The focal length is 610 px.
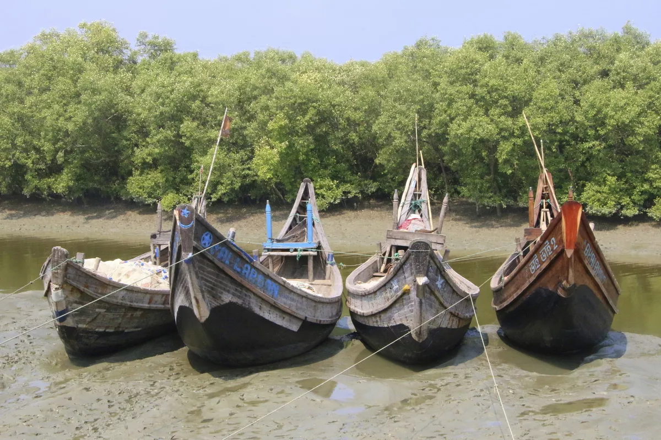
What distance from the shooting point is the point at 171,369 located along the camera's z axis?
9.87 metres

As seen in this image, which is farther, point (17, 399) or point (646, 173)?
point (646, 173)

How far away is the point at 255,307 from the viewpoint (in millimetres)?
9367

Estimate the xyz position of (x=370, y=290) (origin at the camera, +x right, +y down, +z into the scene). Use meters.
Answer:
(0.67, 1.16, 10.00)

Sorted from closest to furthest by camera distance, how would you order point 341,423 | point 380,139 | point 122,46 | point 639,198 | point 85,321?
point 341,423
point 85,321
point 639,198
point 380,139
point 122,46

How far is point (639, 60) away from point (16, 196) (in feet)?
107

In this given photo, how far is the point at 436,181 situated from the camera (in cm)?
2706

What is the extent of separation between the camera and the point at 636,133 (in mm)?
19781

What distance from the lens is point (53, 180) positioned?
1216 inches

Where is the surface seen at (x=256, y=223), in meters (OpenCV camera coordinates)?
(-3.20, 0.17, 26.38)

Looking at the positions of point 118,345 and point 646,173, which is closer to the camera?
point 118,345

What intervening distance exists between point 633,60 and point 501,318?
15277 mm

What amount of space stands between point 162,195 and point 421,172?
16.7 meters

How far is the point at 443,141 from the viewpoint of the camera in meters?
24.5

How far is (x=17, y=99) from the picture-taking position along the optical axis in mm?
32719

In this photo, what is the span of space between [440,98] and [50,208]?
21.6 metres

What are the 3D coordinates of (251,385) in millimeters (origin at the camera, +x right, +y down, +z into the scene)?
(-1172, 2459, 8984)

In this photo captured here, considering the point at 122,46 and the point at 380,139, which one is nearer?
the point at 380,139

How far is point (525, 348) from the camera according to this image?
10359 millimetres

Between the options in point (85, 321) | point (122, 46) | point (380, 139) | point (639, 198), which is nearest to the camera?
point (85, 321)

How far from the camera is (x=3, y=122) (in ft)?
101

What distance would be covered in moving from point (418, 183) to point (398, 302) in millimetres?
6293

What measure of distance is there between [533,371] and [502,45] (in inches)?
840
